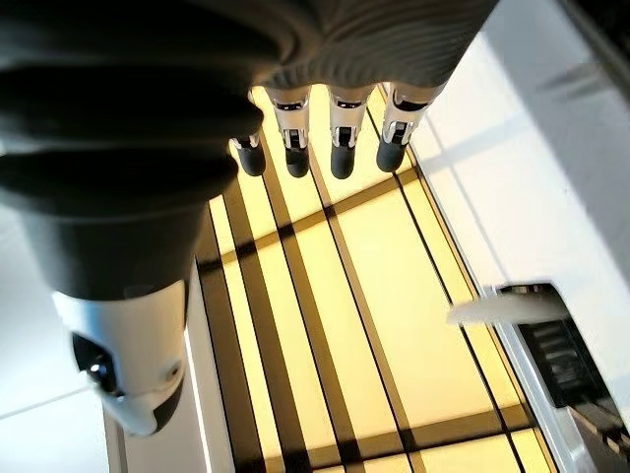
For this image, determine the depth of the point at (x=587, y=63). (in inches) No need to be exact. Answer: About 7 inches
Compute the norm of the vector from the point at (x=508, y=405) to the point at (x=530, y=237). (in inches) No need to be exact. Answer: About 21 inches
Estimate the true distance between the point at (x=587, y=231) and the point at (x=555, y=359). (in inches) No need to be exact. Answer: About 16 inches
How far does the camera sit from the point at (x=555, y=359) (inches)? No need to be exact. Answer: About 19 inches
